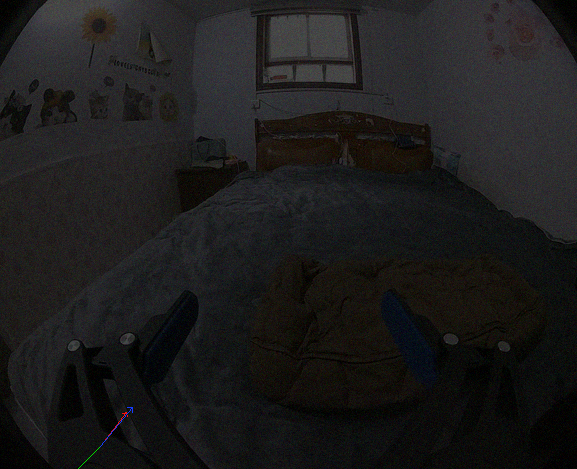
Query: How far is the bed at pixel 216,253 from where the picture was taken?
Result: 57.3 centimeters or so.
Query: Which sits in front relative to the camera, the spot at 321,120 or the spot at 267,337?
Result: the spot at 267,337
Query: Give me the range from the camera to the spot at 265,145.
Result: That's 202.1 centimeters.
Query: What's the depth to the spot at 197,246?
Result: About 61.2 centimeters.
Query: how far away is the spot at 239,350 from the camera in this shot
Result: 29.0 centimeters, roughly.
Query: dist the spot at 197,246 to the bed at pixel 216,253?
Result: I'd say 8.7 centimeters.
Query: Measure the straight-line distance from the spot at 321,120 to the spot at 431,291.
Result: Roughly 202.9 centimeters.
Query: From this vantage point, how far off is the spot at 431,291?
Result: It's about 26.3 centimeters away.
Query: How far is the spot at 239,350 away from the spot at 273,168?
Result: Best guess: 186.4 centimeters.
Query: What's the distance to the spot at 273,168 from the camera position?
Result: That's 199.2 centimeters.
